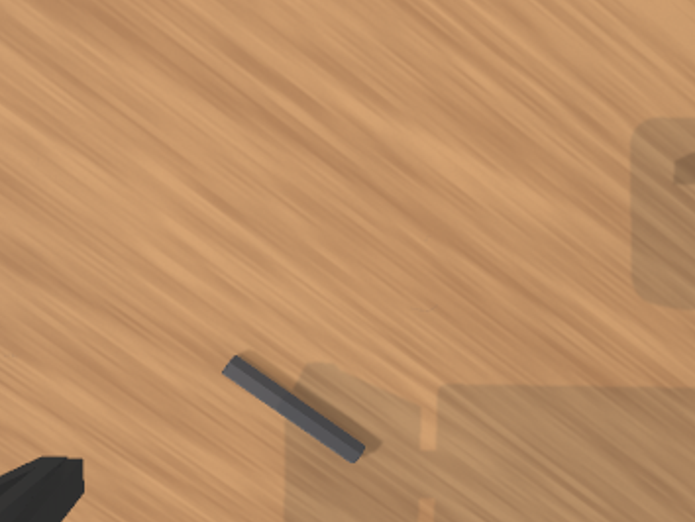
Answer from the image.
| point (128, 244) depth value | 241 mm. |
| point (224, 473) depth (from camera) | 252 mm. |
| point (195, 97) z-depth | 231 mm. |
| point (293, 420) camera range | 243 mm. |
| point (462, 207) distance to camera | 233 mm. |
| point (485, 12) to point (128, 244) straight line | 97 mm. |
| camera depth of point (134, 181) | 237 mm. |
